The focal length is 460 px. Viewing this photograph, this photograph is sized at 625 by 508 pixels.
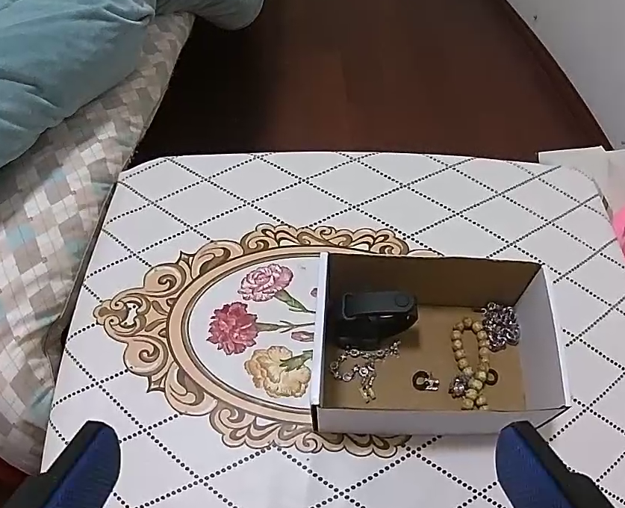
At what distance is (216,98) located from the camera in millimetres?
1330

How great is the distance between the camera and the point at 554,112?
1307 mm

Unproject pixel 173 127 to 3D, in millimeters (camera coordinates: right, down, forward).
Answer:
(-401, -374, 1259)

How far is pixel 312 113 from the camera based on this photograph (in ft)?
4.187

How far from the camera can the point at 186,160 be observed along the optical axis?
0.513 metres

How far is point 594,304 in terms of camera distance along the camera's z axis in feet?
1.287

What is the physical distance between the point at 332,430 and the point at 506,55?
1.633 metres

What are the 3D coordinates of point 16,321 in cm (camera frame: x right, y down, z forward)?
(-29.0, 6.1, 37.7)

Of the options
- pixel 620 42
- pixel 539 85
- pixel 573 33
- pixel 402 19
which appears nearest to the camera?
pixel 620 42

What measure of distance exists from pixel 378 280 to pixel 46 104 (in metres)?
0.413

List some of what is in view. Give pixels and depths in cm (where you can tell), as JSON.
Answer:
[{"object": "silver bracelet", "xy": [361, 364]}, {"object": "open cardboard box", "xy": [440, 423], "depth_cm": 29.6}, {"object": "tan bead bracelet", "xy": [473, 361]}, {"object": "silver chain", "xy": [502, 321]}, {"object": "small ring", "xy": [424, 380]}, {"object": "black wristband", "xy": [375, 315], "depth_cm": 33.7}]

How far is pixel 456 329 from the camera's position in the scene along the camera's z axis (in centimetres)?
37.4

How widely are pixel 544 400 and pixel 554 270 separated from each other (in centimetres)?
16.2

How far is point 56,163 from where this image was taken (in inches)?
19.21

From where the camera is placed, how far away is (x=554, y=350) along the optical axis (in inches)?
11.75

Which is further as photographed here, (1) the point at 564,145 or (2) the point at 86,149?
(1) the point at 564,145

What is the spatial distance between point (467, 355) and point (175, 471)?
256mm
